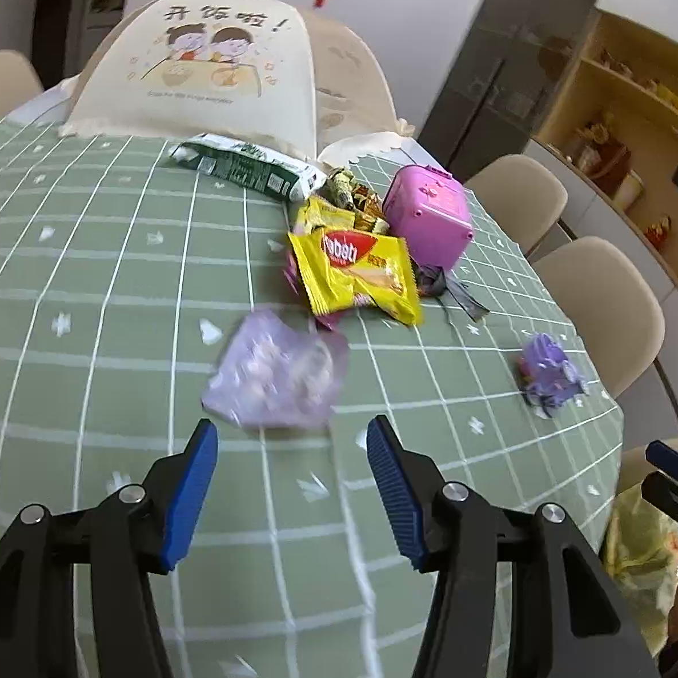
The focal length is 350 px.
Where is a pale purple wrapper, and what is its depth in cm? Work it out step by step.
Location: (277, 372)
Edges: (221, 355), (337, 394)
Size in pixels = √((337 − 221)² + (394 − 355)²) = 122 px
True size ≈ 7.5 cm
Depth = focal length × true size / size in pixels = 350 × 7.5 / 122 = 21.5 cm
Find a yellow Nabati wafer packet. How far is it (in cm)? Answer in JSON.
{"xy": [357, 275], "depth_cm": 25.2}
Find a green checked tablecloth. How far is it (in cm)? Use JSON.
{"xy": [8, 349], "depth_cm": 16.5}
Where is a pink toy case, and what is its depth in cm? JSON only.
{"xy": [431, 218], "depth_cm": 27.9}
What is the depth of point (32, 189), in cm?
25.7
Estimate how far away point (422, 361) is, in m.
0.256
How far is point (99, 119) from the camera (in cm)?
35.3
